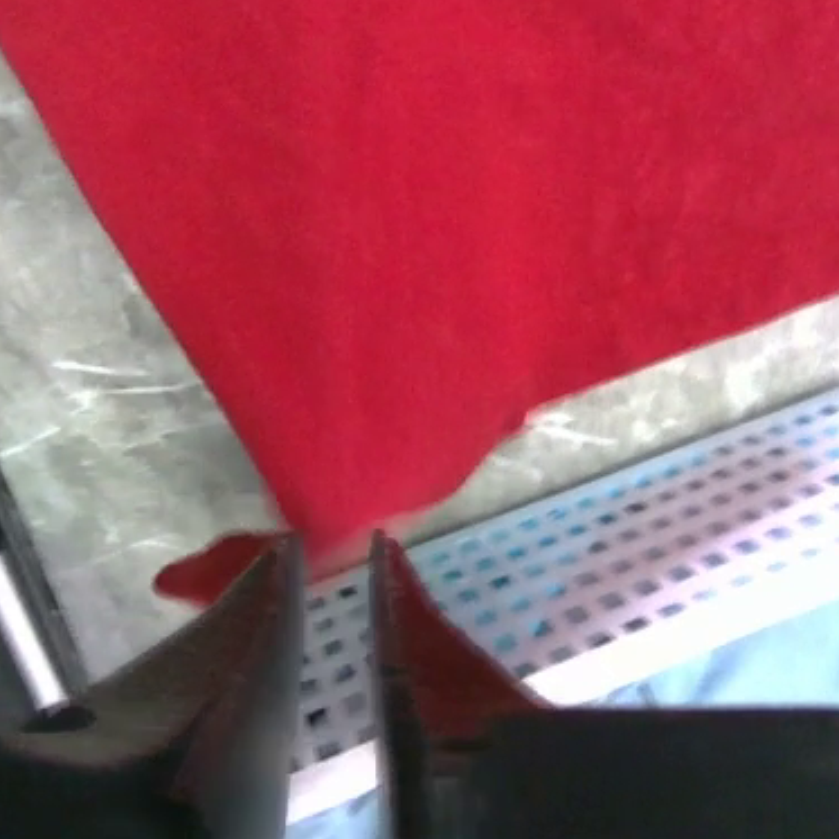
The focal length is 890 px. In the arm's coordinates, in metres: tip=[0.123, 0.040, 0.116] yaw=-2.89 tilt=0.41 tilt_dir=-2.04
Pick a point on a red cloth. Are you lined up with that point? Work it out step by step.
Red cloth: pixel (430, 172)
Spot straight below the gripper: (239, 300)
Offset right in the picture ~ 0.054 m
Offset up in the picture ~ 0.029 m
Picture right, in the arm's axes = (cos(yaw), sin(yaw)) = (cos(-2.89), sin(-2.89)) = (-0.969, -0.249)
Picture up, in the arm's axes = (-sin(yaw), cos(yaw)) = (0.249, -0.969)
Move = offset right * picture right + offset up * picture up = 0.054 * (-0.969, -0.249) + 0.029 * (0.249, -0.969) = (-0.045, -0.042) m
Target = tip + move = (0.123, 0.040) + (-0.045, -0.042) = (0.078, -0.002) m
Length of the move = sqrt((-0.045)**2 + (-0.042)**2) = 0.062 m
Lined up (within 0.02 m)? 0.062 >= 0.02, so no
